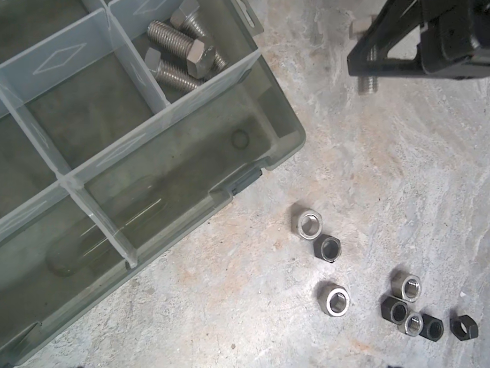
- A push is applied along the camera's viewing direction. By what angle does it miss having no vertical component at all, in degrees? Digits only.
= 71
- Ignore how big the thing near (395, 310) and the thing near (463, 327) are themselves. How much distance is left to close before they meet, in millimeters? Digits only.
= 67
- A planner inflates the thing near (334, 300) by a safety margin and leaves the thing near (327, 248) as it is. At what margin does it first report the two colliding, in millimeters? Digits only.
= 18
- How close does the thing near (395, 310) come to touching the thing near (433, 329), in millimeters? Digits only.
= 25
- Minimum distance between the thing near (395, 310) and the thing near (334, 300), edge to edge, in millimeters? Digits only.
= 43
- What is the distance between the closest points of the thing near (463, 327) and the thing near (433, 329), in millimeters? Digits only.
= 22
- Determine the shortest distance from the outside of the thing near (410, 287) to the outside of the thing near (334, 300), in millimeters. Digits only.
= 68
